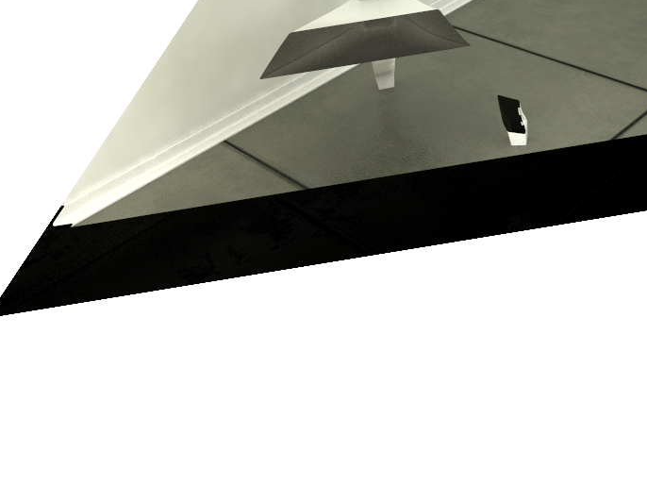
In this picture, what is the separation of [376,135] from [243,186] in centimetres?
27

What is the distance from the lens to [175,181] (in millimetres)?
1576

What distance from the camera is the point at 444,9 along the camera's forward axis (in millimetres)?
1949

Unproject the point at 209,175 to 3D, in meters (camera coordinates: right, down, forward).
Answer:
(-0.21, -0.13, 1.57)

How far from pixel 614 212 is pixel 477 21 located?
650mm

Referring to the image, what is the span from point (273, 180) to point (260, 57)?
0.30 meters

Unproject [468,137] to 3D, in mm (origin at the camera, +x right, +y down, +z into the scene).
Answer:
(270, -197, 1536)

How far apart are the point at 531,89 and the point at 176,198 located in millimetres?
724

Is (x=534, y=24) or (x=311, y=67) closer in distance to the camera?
(x=311, y=67)

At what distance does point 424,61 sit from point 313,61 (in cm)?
35

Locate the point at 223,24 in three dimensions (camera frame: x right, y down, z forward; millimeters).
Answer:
(-191, -415, 1579)

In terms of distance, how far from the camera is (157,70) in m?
1.53

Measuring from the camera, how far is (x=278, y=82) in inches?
68.1

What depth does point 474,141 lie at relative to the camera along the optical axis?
60.0 inches

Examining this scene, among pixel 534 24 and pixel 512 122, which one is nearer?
pixel 512 122

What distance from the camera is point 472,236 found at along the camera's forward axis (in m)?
1.47

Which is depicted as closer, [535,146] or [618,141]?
[535,146]

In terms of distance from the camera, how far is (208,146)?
1.64 metres

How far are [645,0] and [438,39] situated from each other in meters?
0.64

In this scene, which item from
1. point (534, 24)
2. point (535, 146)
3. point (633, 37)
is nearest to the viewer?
point (535, 146)

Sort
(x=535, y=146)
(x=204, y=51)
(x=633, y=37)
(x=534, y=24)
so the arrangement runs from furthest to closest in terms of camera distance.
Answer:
(x=534, y=24)
(x=633, y=37)
(x=204, y=51)
(x=535, y=146)

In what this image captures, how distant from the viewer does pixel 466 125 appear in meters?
1.57

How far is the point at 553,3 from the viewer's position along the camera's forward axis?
1.90m
